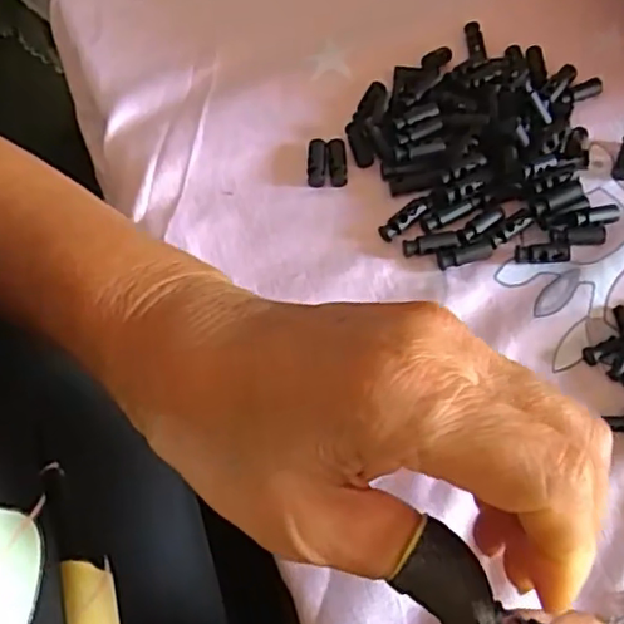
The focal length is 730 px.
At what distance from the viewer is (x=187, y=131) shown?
0.374 metres

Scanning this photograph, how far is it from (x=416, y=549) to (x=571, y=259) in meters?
0.189

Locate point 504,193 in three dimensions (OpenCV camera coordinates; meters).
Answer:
(0.092, -0.056, 0.344)

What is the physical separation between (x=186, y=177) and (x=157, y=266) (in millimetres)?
148

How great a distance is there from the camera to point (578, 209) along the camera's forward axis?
334 mm

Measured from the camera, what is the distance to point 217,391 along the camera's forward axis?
0.620ft

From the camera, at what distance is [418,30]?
392mm

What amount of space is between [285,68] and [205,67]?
44 millimetres

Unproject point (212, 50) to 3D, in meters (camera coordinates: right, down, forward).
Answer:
(-0.055, -0.144, 0.404)

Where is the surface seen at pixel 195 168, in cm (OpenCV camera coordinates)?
(-5.8, -7.1, 36.4)

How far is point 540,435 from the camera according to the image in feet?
0.545

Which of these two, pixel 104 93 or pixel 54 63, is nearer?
pixel 104 93

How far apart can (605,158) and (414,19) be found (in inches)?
5.10

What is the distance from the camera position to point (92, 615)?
231 millimetres

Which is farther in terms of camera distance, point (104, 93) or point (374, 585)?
point (104, 93)

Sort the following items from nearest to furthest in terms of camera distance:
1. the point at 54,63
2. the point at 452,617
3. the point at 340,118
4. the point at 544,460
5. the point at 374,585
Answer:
the point at 544,460, the point at 452,617, the point at 374,585, the point at 340,118, the point at 54,63

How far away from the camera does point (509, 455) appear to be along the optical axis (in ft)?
0.535

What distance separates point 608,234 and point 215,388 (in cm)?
22.5

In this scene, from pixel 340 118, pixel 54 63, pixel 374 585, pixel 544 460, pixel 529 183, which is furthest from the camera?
pixel 54 63

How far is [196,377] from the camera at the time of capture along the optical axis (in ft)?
0.629

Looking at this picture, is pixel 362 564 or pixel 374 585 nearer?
pixel 362 564

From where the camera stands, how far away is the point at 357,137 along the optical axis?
0.363 metres

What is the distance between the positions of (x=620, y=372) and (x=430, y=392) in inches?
6.67
